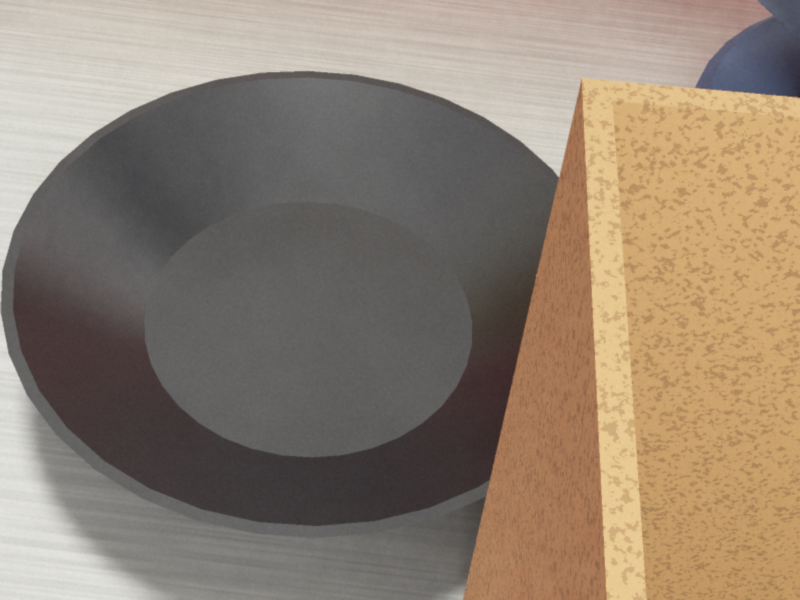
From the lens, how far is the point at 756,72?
1.341 ft

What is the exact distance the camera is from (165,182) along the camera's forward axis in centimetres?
39.5

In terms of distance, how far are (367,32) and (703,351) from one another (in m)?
0.254

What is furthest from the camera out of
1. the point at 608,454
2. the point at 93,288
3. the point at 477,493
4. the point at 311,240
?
the point at 311,240

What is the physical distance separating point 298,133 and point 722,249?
0.698ft

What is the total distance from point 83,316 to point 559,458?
0.205 meters

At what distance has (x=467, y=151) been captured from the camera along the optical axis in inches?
15.85

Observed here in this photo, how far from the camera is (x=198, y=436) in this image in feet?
1.143

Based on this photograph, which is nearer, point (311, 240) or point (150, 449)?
point (150, 449)

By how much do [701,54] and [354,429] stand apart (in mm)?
193

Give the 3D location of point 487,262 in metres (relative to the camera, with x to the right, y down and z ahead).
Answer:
(0.024, -0.010, 0.390)

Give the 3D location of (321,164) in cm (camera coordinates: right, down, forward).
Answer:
(-2.3, -3.9, 40.8)

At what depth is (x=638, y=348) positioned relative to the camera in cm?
23.4

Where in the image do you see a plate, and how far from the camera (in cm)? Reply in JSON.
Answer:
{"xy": [282, 300], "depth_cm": 38.1}

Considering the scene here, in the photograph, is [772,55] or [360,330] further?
[772,55]

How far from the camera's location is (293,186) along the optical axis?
1.331 ft

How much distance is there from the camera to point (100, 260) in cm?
37.6

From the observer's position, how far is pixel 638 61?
0.462 meters
